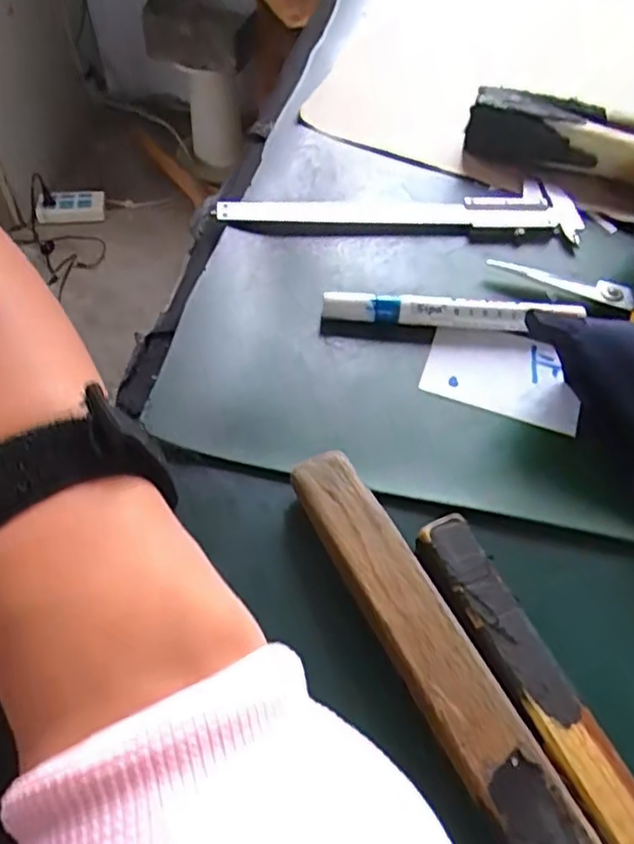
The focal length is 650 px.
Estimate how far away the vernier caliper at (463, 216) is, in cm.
41.7
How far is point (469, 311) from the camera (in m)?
0.353
